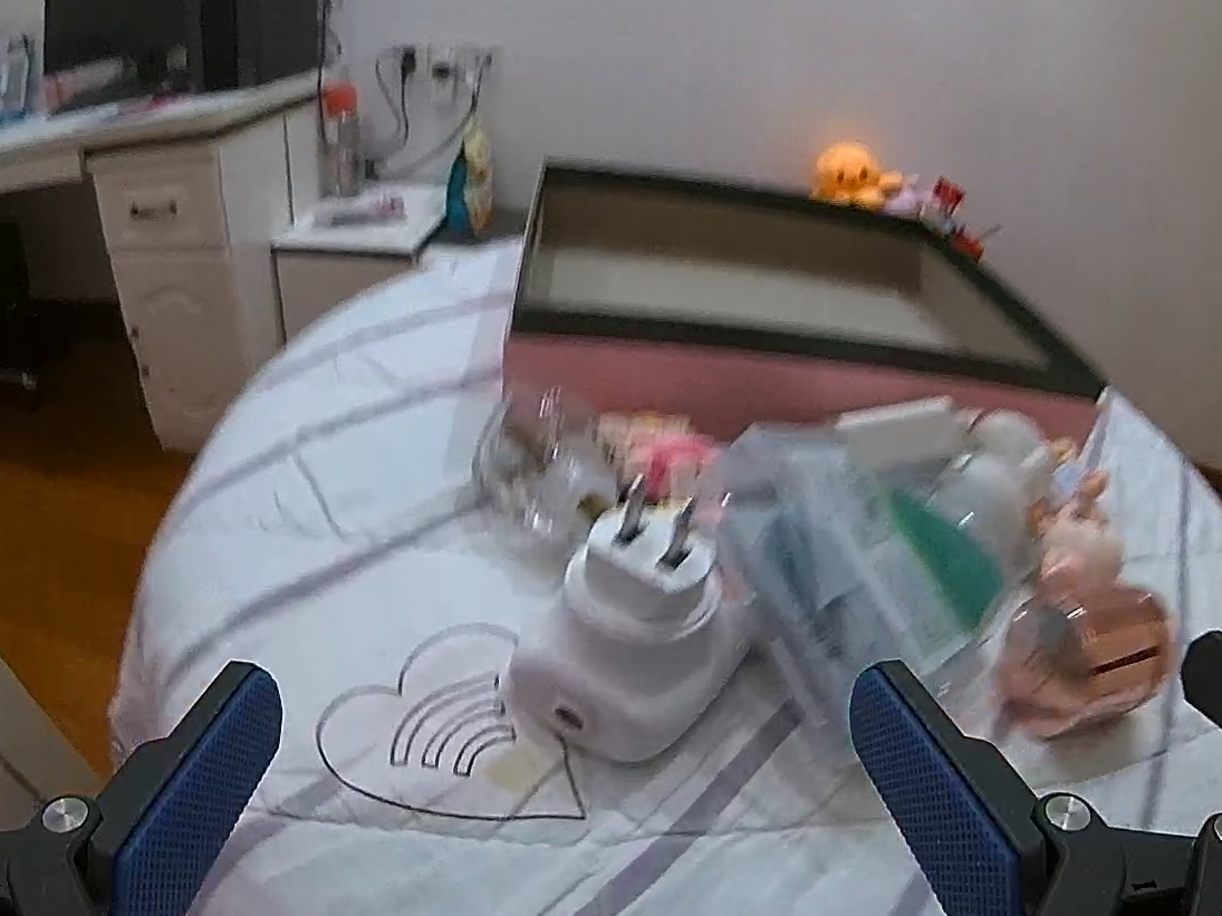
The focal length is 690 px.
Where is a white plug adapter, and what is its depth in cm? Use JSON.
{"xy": [632, 648], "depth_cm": 15.2}
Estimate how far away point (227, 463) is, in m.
0.245
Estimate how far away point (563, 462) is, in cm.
22.6
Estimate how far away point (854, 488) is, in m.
0.179
